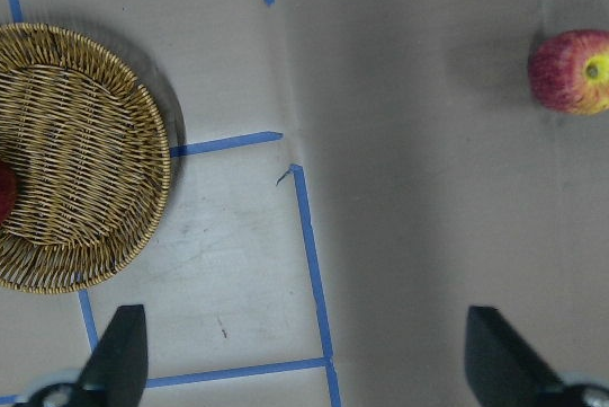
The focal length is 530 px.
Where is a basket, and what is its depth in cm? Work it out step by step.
Position in the image: (35, 95)
Endpoints: (37, 24), (37, 292)
Size in pixels = 292 - 24 = 268 px
Actual size ≈ 24.6 cm
Depth = focal length · actual size / size in pixels = 530 · 24.6 / 268 = 48.6 cm
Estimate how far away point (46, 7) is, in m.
0.48
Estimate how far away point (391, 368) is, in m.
0.52
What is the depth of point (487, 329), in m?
0.12
